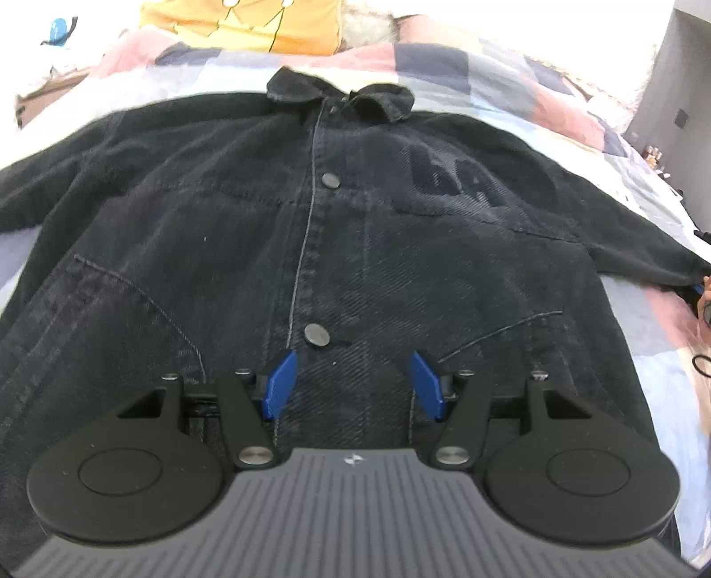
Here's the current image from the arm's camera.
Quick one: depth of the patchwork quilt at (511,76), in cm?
I'd say 59.0 cm.
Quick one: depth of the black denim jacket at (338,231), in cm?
I'd say 23.9 cm.
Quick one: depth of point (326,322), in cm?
I'd say 19.1 cm.
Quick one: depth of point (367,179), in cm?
I'd say 28.1 cm.
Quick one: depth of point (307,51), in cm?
I'd say 66.5 cm.
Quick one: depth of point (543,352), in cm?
I'd say 19.9 cm.
